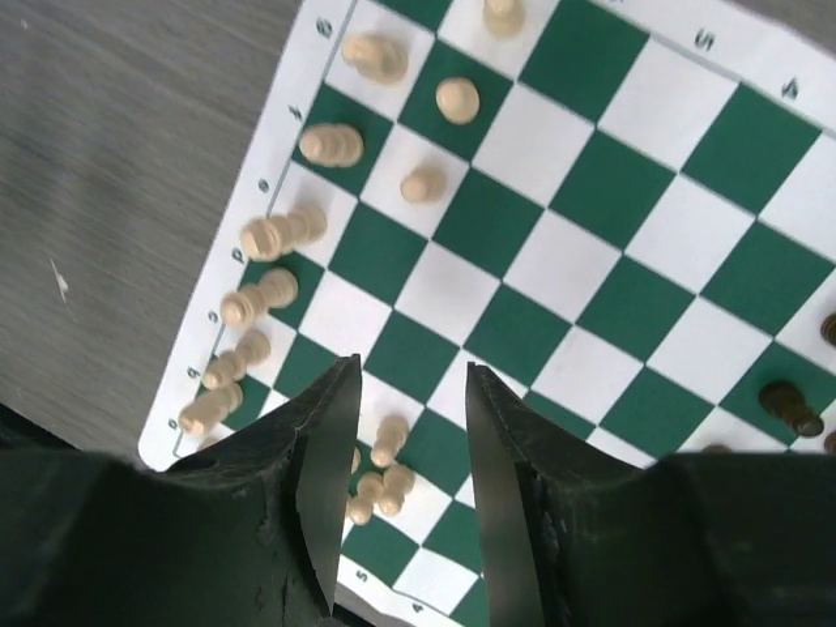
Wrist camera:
How far is the tiny cream chess pawn at (244, 306) laterally from where the fingertips are?
Options: left: 0.07 metres | right: 0.07 metres
-> left: 0.07 metres
How far is the dark brown pawn at (781, 399) laterally from where the fingertips are?
Options: left: 0.15 metres | right: 0.15 metres
-> right: 0.15 metres
How far is the green-and-white checked board at (625, 248) laterally from where the fingertips are?
Options: left: 0.09 metres | right: 0.09 metres
-> right: 0.09 metres
What is the depth gap between the gripper fingertips and the tiny cream chess pawn at (244, 306), along the approach direction only?
Options: 0.05 metres | 0.03 metres
-> 0.05 metres
depth from camera for the green-and-white checked board at (625, 248)
Options: 0.38 metres | 0.21 metres | 0.68 metres
-> 0.21 metres
